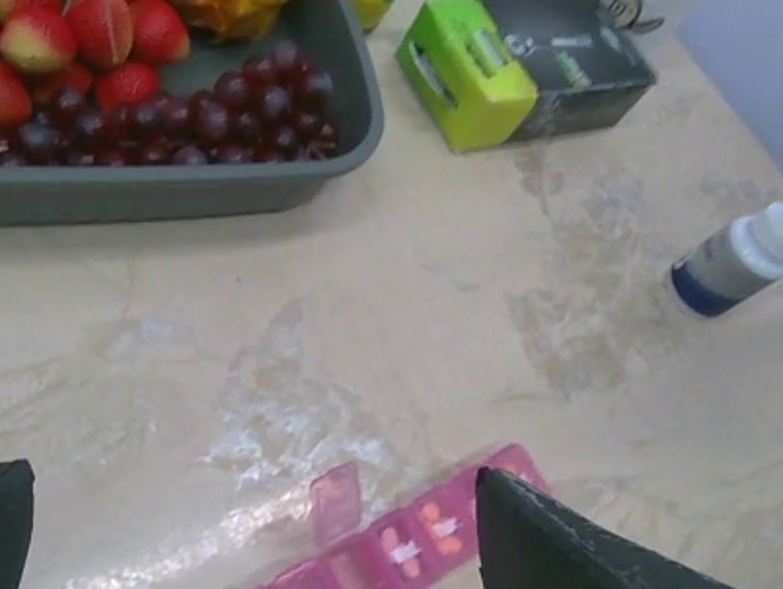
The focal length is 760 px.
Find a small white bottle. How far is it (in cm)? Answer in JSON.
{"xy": [754, 252], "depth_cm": 50.4}
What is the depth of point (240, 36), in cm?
49.5
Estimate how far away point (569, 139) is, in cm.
60.8
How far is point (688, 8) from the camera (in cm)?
61.3
